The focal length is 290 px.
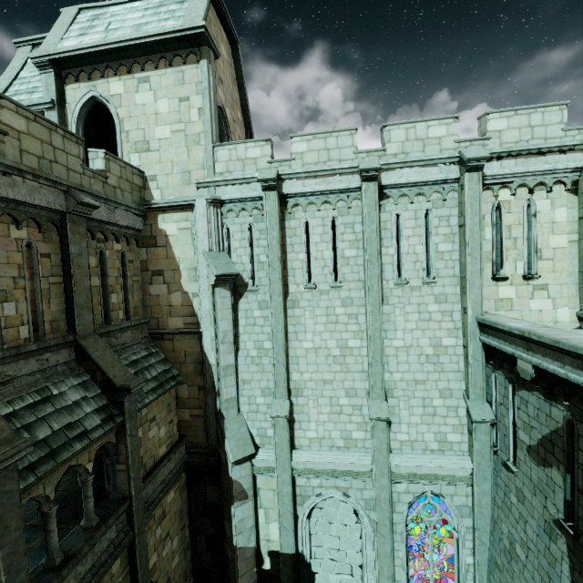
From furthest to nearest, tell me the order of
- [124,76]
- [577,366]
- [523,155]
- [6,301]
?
[124,76] > [523,155] > [6,301] > [577,366]

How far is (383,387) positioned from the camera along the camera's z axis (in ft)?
32.9

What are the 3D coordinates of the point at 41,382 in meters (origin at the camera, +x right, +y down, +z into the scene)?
(-6.01, 2.18, 7.01)

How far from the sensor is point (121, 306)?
1012cm

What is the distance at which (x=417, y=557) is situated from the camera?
34.9 ft

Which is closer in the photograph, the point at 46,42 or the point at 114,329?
the point at 114,329

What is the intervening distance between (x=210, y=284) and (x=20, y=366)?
5391 mm

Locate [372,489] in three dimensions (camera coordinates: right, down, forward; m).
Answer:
(2.87, 7.05, 10.37)

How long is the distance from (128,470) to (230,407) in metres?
3.56

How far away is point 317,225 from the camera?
1061cm

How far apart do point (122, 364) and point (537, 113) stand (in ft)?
49.0

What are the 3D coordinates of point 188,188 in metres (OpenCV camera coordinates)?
(-3.91, -3.91, 11.02)

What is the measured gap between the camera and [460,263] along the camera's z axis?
9.91 meters

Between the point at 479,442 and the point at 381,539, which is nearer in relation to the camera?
the point at 479,442

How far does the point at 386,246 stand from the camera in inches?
406

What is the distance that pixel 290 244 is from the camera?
10.8m

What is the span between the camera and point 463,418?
9.95 m

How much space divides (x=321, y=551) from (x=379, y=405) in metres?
6.50

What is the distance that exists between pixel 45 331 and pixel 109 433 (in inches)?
124

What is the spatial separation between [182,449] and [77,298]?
6.96 m

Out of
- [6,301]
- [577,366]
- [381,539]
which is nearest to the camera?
[577,366]

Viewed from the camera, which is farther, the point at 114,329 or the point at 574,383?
the point at 114,329

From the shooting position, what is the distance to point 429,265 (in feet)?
33.7
